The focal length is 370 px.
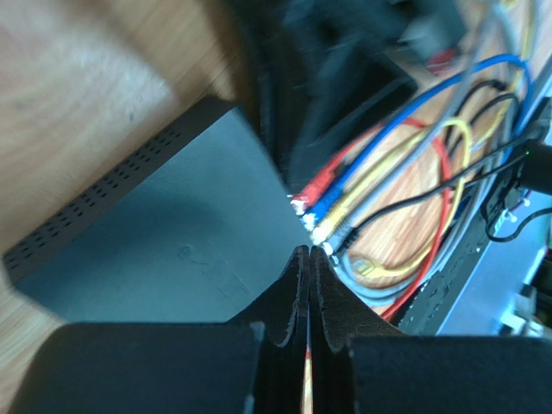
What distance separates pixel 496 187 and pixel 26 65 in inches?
19.05

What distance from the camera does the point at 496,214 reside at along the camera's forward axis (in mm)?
470

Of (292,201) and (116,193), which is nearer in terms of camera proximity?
(116,193)

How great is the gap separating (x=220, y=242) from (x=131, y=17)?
0.094 metres

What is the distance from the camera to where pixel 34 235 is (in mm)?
141

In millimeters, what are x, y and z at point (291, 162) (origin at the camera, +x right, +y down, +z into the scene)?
(7, -20, 172)

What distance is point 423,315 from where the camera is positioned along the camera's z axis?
43.9 centimetres

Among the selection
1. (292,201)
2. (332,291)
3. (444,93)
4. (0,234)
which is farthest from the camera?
(444,93)

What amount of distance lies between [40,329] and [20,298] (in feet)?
0.055

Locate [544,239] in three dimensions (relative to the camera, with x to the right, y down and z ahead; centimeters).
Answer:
(65.3, 7.9, 84.0)

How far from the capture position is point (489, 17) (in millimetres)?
308

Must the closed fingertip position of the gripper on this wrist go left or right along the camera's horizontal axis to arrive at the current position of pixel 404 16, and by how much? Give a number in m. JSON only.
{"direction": "right", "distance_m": 0.027}

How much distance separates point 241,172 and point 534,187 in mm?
463

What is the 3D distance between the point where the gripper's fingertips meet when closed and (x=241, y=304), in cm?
5.9

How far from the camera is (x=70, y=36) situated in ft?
0.432

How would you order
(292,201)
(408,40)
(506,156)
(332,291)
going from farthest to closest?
(506,156) → (292,201) → (408,40) → (332,291)

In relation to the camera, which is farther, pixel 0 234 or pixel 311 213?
pixel 311 213

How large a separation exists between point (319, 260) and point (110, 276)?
0.076m

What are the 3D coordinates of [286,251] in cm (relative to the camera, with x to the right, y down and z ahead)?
(0.6, 2.4, 19.8)

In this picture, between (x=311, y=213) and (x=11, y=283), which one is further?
(x=311, y=213)

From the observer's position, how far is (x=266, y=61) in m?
0.144

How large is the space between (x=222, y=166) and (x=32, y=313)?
0.093 meters

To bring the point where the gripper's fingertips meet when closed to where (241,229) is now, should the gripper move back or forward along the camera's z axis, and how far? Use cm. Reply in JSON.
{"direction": "forward", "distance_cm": 2.5}

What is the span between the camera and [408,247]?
0.354m

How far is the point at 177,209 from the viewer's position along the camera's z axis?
14.9cm

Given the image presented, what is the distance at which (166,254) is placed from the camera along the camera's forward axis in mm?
153

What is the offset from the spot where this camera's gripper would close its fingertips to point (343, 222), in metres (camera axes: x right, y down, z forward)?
(0.032, -0.010, 0.096)
